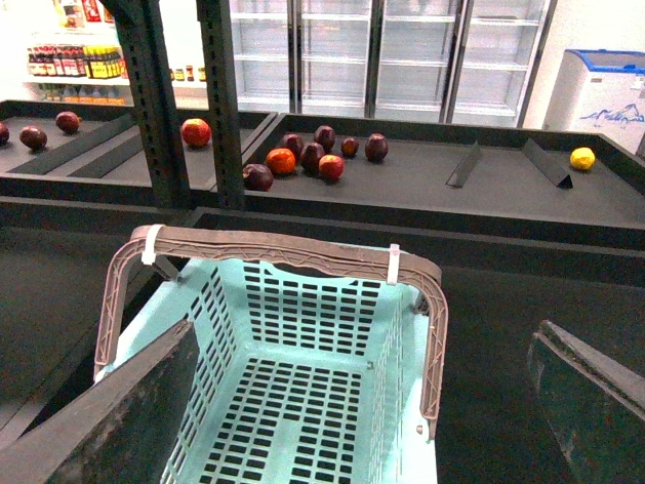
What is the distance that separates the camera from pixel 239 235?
1.137 ft

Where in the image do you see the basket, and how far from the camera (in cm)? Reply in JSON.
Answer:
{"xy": [293, 396], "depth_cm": 55.5}

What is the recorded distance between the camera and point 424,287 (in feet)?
1.05

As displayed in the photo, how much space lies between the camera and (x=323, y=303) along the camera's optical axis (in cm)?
58.1

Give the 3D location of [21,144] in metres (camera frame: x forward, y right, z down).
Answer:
(1.445, -1.069, -0.347)

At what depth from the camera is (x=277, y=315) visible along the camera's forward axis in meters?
0.60

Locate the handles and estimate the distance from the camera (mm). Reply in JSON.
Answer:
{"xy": [273, 247], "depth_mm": 340}

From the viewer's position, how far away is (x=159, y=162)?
2.820 feet

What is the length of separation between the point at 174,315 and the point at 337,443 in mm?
254

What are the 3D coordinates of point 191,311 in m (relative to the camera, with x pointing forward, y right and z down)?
(0.469, -0.151, 0.079)

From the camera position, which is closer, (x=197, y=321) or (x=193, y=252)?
(x=193, y=252)

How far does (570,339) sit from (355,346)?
1.735 feet

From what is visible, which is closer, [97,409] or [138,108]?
[97,409]

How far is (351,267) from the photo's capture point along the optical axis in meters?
0.32

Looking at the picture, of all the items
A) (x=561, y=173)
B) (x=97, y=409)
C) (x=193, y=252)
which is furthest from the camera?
(x=561, y=173)

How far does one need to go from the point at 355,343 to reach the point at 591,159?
1.19 m

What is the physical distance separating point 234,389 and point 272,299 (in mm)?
132

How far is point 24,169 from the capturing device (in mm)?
1173

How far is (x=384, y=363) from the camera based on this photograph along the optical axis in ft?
1.76
